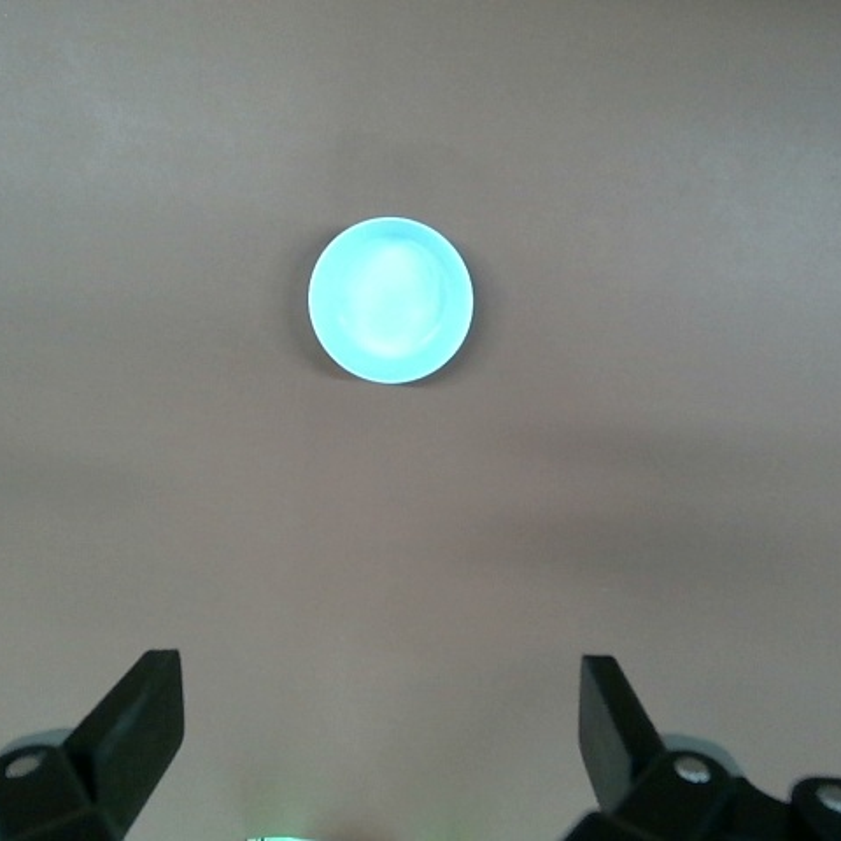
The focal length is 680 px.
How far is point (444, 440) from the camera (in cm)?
56.6
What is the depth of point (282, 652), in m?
0.61
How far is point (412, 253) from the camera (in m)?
0.53
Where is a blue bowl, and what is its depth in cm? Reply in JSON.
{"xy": [389, 302], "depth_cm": 53.5}
